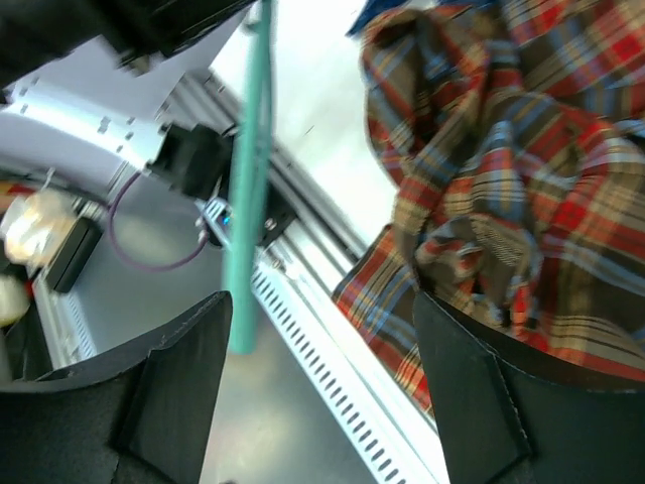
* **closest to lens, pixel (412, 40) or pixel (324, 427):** pixel (412, 40)
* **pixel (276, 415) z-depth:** 18.9in
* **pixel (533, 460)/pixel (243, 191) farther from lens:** pixel (243, 191)
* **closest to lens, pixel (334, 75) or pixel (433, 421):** pixel (433, 421)
